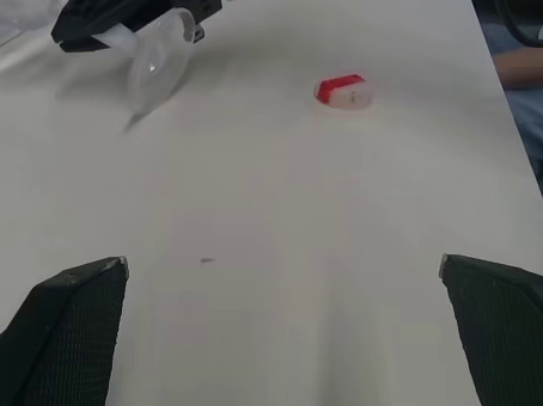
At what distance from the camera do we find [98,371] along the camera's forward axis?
8.0cm

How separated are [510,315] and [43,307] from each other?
0.075m

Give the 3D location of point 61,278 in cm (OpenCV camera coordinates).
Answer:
(-3.7, 1.3, 8.1)

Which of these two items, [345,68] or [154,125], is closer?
[154,125]

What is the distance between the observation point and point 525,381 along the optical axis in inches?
2.90

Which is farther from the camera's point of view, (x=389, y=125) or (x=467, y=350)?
(x=389, y=125)

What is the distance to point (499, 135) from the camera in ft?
1.047

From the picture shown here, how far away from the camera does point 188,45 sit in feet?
1.015

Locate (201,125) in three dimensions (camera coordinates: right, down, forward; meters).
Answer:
(-0.043, -0.048, 0.294)

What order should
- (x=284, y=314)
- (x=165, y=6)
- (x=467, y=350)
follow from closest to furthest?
(x=467, y=350) → (x=284, y=314) → (x=165, y=6)

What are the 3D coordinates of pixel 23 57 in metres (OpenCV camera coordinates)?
(-0.189, -0.111, 0.355)

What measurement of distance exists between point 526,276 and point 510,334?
10 millimetres

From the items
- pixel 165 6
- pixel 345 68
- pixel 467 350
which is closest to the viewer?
pixel 467 350

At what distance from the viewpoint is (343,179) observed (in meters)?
0.264

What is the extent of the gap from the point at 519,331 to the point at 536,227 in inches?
7.78

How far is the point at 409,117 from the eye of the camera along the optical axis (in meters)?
0.326

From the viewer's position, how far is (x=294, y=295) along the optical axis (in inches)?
7.79

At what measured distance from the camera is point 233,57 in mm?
377

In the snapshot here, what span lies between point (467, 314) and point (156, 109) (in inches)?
9.96

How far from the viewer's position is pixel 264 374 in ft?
0.552

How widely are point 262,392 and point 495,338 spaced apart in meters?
0.099

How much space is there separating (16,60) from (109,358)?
0.338 metres
